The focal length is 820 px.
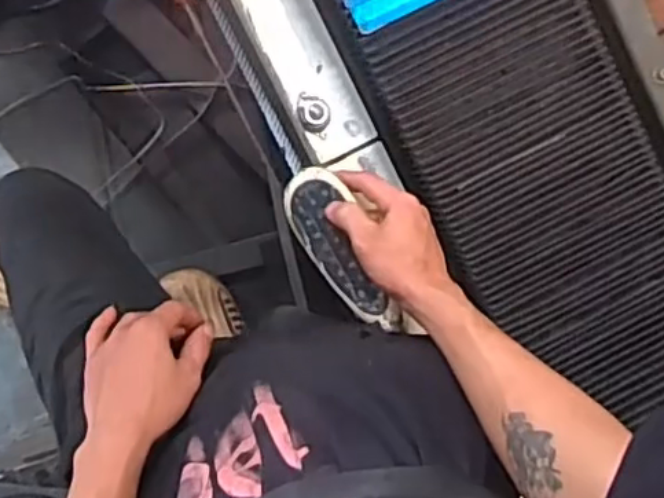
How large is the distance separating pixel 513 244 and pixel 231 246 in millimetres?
802

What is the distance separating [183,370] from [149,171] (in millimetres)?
903

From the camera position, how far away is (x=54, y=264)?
30.83 inches

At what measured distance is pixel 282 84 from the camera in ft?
2.426

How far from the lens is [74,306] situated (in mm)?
708

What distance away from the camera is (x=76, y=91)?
1462mm

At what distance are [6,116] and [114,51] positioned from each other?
8.75 inches

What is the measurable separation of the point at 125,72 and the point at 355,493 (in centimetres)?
113.4

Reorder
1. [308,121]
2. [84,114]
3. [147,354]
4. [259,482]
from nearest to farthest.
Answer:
[259,482]
[147,354]
[308,121]
[84,114]

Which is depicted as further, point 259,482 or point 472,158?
point 472,158

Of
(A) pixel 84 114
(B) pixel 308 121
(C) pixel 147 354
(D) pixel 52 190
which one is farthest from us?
(A) pixel 84 114

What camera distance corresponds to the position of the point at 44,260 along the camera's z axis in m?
0.802

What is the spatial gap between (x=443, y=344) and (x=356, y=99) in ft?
1.009

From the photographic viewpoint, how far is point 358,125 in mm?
832

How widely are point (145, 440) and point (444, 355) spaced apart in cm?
23.2

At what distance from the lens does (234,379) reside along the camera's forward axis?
0.629 m

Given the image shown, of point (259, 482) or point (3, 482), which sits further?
point (3, 482)

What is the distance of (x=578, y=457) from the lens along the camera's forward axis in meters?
0.503

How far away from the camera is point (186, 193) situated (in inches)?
58.95

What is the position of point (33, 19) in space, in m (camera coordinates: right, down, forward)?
(-0.522, -0.401, 1.446)

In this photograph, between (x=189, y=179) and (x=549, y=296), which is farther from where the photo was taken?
(x=189, y=179)

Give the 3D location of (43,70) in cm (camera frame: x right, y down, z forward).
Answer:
(-50.9, -31.4, 145.7)

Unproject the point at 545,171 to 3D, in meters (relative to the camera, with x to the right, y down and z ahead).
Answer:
(0.206, -0.075, 0.792)
